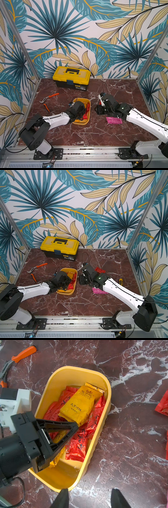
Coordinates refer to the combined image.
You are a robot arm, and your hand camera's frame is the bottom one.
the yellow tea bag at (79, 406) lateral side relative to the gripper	left
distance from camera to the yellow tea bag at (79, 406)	0.252 m
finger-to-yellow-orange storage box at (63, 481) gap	0.184 m
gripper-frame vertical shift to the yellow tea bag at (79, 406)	up: 0.019 m
